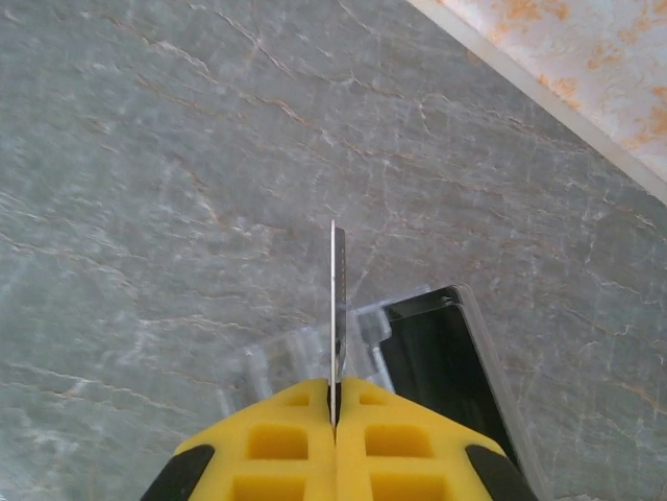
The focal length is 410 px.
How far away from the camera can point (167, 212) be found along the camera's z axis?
24.9 cm

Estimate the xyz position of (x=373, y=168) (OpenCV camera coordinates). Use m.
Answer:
(0.024, -0.053, 0.278)

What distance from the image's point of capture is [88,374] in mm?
224

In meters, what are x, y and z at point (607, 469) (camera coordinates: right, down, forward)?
(0.176, 0.145, 0.264)

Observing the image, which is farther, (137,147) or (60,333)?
(137,147)

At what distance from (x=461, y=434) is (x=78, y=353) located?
9.10 inches

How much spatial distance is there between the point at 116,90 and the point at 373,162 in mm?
173

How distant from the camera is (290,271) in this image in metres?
0.254

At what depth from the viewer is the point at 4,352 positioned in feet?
0.720

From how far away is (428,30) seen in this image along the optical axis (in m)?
0.309

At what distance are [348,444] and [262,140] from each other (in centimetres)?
23.4

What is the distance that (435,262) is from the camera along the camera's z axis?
272mm

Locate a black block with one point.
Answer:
(443, 356)

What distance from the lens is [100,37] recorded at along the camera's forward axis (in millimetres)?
264

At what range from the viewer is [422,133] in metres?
0.290

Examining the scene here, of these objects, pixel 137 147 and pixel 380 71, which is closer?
pixel 137 147

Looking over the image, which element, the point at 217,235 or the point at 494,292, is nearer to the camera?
the point at 217,235

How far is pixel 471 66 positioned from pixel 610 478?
0.301 meters
